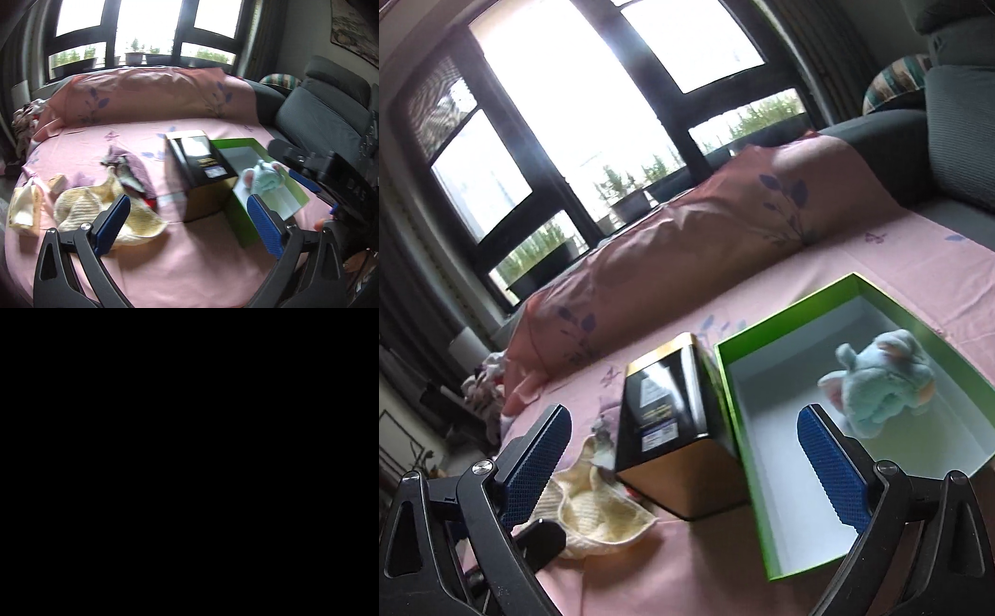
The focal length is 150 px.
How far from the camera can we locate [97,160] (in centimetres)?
36.6

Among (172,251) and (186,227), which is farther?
(186,227)

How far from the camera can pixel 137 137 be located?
1.571 ft

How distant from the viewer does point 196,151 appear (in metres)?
0.267

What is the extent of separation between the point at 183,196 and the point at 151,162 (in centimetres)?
19.2

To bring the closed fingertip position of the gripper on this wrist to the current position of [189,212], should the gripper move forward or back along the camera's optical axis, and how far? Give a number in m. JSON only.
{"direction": "forward", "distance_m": 0.122}

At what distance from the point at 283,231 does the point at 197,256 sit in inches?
8.52

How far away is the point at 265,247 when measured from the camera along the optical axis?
0.779ft

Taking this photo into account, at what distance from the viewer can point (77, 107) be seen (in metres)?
0.482

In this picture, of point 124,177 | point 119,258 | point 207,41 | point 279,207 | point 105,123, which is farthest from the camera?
point 207,41

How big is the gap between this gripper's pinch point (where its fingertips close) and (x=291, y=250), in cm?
9.9

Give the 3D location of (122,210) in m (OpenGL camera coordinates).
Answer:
(-0.051, -0.042, -0.095)

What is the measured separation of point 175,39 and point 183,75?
69.2 cm

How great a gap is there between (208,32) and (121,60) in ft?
2.752

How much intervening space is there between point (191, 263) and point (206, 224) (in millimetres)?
92

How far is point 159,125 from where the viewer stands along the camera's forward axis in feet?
1.842

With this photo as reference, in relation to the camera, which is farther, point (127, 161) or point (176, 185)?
point (127, 161)

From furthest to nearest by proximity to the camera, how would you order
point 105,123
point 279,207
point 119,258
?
point 105,123
point 279,207
point 119,258

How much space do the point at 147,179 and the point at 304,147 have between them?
2.562 ft

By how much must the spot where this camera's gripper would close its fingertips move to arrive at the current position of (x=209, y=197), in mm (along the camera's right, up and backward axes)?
(34, -39, -113)

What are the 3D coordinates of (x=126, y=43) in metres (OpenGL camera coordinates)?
(-0.556, 0.975, -0.898)

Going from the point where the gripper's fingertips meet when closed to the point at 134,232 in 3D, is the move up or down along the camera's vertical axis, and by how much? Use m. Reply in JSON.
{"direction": "down", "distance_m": 0.107}

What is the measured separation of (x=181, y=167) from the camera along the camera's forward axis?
0.235 metres

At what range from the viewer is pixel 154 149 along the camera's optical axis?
0.446 metres

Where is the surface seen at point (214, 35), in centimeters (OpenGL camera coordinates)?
(22.9, 111.4, -100.9)

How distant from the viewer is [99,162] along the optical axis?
36.3cm

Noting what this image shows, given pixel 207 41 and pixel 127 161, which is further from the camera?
pixel 207 41
